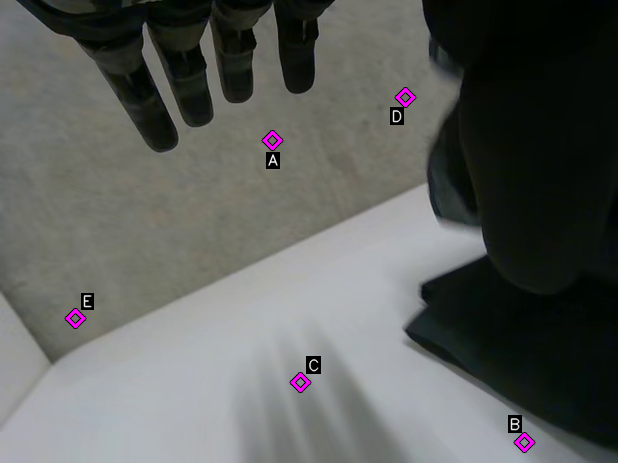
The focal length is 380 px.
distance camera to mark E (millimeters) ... 637
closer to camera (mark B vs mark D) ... mark B
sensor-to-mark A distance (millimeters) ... 660
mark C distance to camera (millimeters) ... 367
